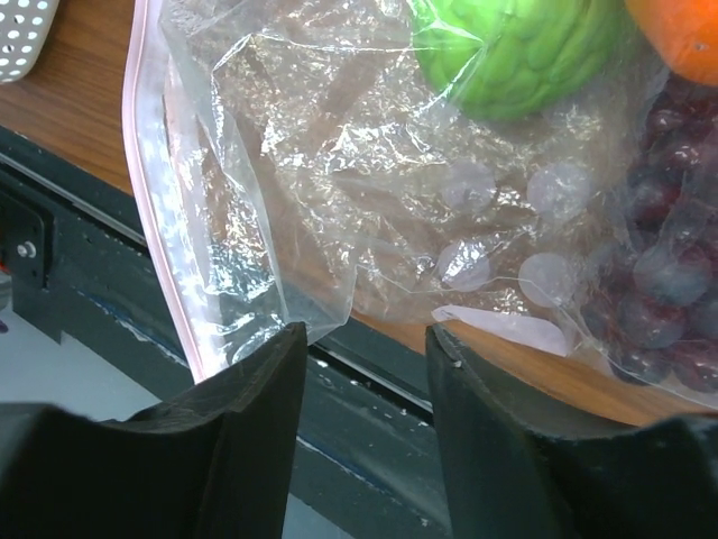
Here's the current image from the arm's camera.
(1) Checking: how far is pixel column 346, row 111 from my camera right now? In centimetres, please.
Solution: Somewhere near 22.5 centimetres.
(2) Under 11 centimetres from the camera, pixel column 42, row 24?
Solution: Nope.
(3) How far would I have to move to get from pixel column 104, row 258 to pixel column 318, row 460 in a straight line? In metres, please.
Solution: They're about 0.218 metres apart.
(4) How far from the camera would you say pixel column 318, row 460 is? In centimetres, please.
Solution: The depth is 29.5 centimetres.
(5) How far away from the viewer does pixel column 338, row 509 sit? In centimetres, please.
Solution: Looks like 30.0 centimetres.
